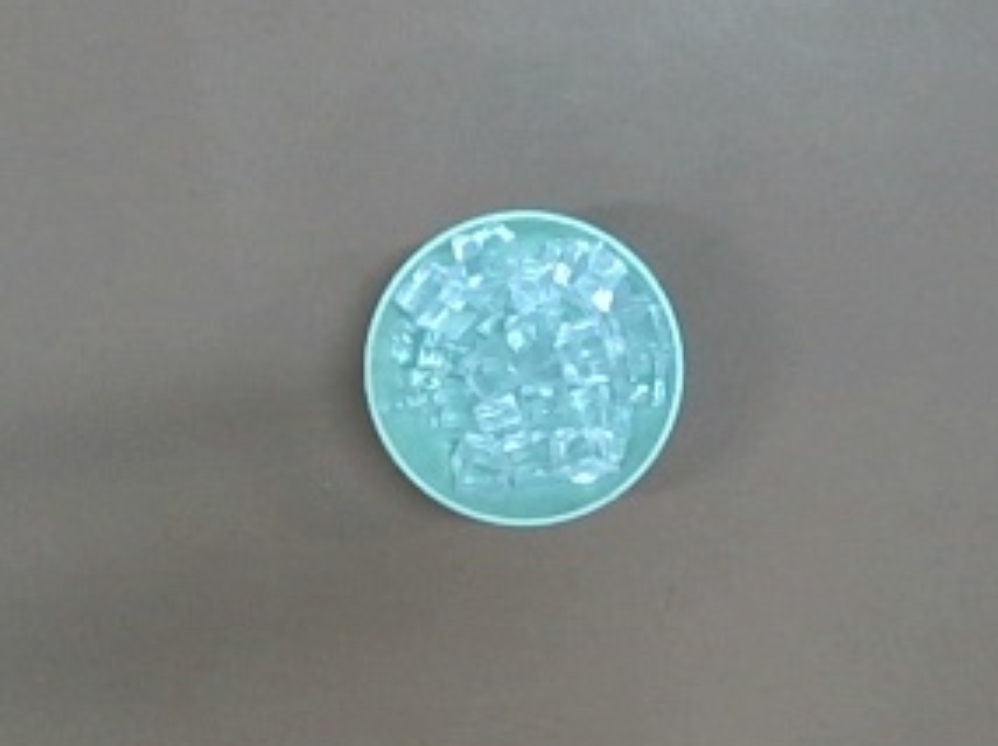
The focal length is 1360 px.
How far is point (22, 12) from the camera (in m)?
0.601
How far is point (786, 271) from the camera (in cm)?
61.3
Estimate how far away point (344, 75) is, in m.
0.603
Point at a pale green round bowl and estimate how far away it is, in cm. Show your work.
Location: (414, 443)
Endpoints: (525, 211), (525, 527)
Size in pixels = 527 - 211 = 316 px
True size ~ 13.5 cm
Depth = focal length * true size / size in pixels = 1360 * 13.5 / 316 = 58.1 cm
